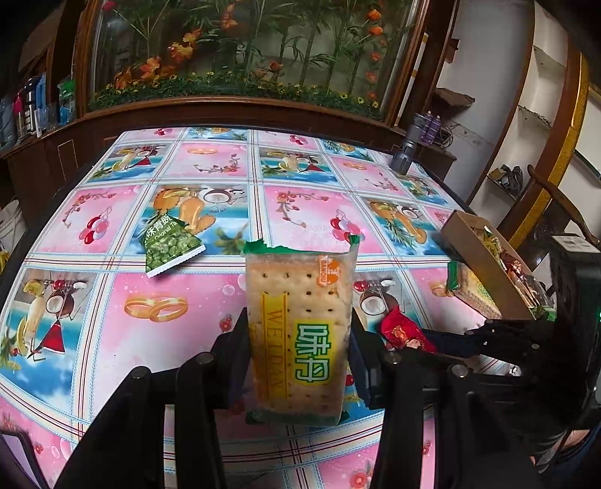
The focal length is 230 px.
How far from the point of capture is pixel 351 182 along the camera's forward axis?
371mm

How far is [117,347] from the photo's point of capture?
116 millimetres

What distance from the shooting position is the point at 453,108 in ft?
4.000

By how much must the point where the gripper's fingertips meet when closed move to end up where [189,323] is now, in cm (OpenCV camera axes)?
(-7.9, 1.6, 1.7)

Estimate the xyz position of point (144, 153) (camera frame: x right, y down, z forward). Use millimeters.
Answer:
(-272, -176, 311)

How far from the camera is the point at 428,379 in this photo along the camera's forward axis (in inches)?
2.61

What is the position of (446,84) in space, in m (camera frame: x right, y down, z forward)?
(1.188, -1.360, 1.196)

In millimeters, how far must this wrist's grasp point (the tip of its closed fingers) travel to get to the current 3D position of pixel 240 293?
64

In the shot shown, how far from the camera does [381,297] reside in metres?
0.203

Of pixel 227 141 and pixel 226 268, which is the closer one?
pixel 226 268

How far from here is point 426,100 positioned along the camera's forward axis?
1.126 m

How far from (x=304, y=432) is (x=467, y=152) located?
1.876 meters

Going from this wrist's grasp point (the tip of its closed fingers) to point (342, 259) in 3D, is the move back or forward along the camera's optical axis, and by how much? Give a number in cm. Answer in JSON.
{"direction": "back", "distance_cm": 3.5}

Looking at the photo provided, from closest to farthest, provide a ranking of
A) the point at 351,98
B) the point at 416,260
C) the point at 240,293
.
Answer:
the point at 240,293 → the point at 416,260 → the point at 351,98

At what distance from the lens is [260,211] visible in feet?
0.845

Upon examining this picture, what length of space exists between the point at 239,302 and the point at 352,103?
1385mm

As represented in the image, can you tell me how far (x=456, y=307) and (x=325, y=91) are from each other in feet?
4.272

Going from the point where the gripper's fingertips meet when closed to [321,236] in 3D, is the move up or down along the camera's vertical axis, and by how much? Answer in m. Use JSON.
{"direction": "up", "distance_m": 0.053}

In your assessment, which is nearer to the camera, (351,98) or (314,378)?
(314,378)

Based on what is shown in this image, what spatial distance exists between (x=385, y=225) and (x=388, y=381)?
0.256 m

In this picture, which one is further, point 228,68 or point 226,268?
point 228,68

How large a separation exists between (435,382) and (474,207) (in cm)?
153.7

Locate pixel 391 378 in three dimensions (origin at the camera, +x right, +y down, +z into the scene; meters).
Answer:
(0.033, 0.044, 0.068)

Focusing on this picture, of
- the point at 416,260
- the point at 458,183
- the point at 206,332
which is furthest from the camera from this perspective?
the point at 458,183

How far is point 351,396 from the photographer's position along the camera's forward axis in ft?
0.442

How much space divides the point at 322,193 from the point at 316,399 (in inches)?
10.62

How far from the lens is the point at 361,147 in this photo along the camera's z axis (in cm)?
53.1
